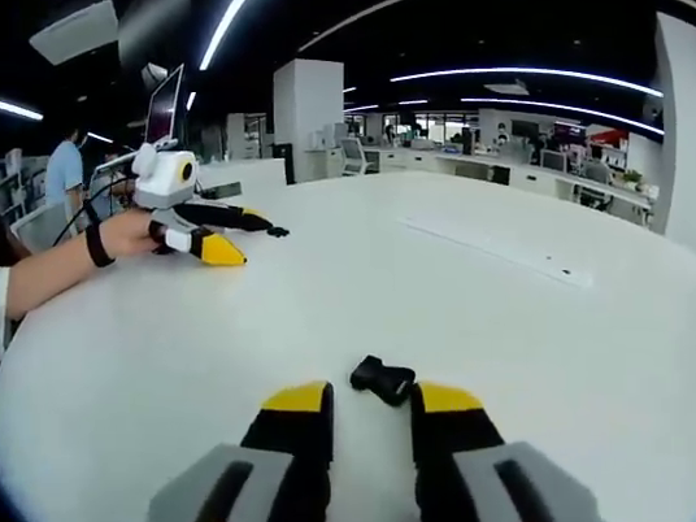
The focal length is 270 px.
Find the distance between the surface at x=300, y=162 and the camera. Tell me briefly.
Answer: Estimated at 472.9 cm.
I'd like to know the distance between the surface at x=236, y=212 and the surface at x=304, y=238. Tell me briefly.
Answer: Looks like 11.2 cm.
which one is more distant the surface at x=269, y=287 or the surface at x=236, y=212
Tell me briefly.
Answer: I'd go with the surface at x=236, y=212.
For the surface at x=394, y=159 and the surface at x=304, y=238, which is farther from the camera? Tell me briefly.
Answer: It's the surface at x=394, y=159.
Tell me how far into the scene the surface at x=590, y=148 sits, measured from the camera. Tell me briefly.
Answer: Its depth is about 315.9 cm.
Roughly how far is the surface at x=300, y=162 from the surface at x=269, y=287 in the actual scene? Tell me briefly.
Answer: That's roughly 490.9 cm.
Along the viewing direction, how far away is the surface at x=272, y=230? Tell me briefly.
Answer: I'd estimate 37.2 cm.
